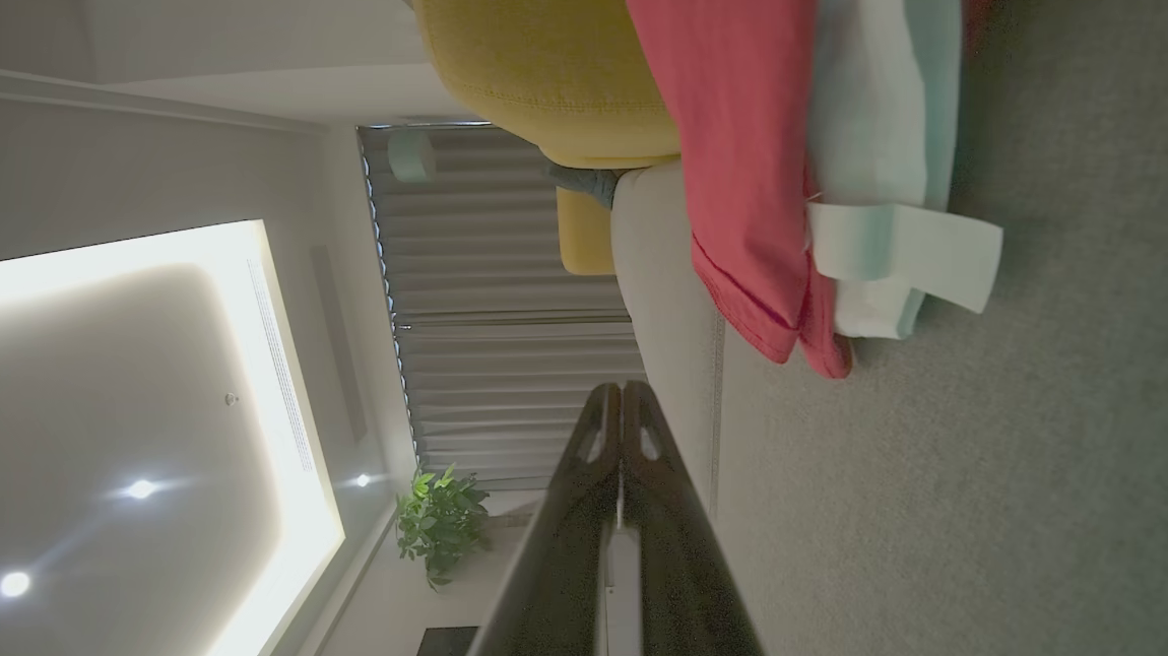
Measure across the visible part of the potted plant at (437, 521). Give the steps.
Actual size ≈ 75.9 cm
Endpoints: (404, 556), (477, 481)
Apparent size = sqrt((477 - 404)^2 + (556 - 481)^2) = 105 px
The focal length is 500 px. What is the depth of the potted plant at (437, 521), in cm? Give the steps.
Depth = focal length * actual size / apparent size = 500 * 75.9 / 105 = 361.4 cm
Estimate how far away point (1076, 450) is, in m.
0.121
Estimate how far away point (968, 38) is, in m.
0.142
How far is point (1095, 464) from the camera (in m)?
0.116
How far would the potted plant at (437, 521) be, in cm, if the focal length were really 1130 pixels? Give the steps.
Depth = focal length * actual size / apparent size = 1130 * 75.9 / 105 = 816.8 cm
